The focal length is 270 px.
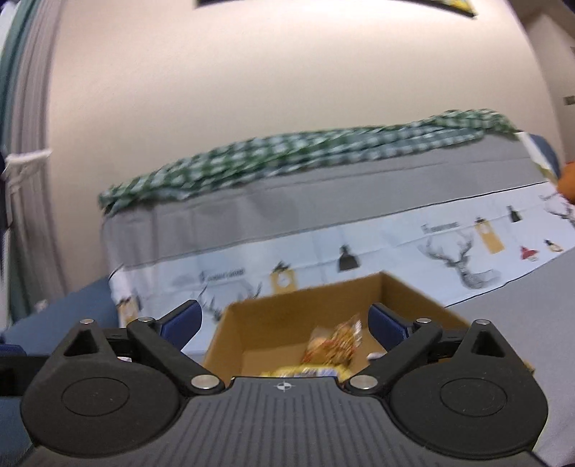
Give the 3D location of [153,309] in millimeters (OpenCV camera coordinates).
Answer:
(-358, 187, 656)

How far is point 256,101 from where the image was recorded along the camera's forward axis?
85.5cm

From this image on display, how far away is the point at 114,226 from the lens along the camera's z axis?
0.66 meters

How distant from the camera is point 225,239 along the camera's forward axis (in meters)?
0.69

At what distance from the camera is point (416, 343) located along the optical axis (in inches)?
2.87

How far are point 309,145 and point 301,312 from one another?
486mm

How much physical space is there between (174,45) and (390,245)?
1.07m

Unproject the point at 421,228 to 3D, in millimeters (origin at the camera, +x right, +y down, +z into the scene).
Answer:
(377, -35, 673)

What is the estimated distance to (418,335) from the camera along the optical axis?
0.254ft

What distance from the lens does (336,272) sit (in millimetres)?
663

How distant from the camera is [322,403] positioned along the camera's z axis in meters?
0.05

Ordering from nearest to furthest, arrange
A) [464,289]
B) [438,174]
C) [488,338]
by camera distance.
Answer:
[488,338] < [464,289] < [438,174]

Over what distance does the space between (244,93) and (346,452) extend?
3.280 feet

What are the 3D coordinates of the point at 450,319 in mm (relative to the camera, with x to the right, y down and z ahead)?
(187, 89, 254)

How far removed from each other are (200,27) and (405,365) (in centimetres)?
120.2

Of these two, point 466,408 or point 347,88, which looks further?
point 347,88

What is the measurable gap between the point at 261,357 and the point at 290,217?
14.79 inches

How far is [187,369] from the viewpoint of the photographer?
0.06 m

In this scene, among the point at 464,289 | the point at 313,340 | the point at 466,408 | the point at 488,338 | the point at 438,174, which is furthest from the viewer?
the point at 438,174

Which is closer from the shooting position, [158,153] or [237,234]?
[237,234]

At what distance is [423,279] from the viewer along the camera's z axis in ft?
1.98

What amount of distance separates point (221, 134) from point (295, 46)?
0.45 m

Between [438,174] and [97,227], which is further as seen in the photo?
[97,227]
